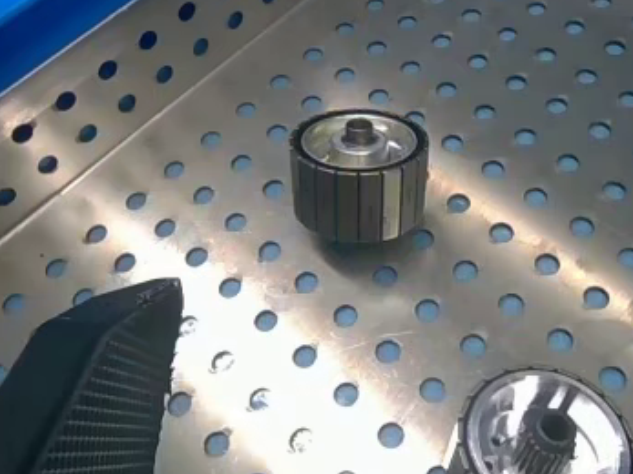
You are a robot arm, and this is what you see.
Does the small shiny silver metal rollers at [354, 170] measure less than 5.8 centimeters from side to side? Answer yes or no.
Yes
How much distance separates the camera from the small shiny silver metal rollers at [354, 170]?
Roughly 18.6 centimeters
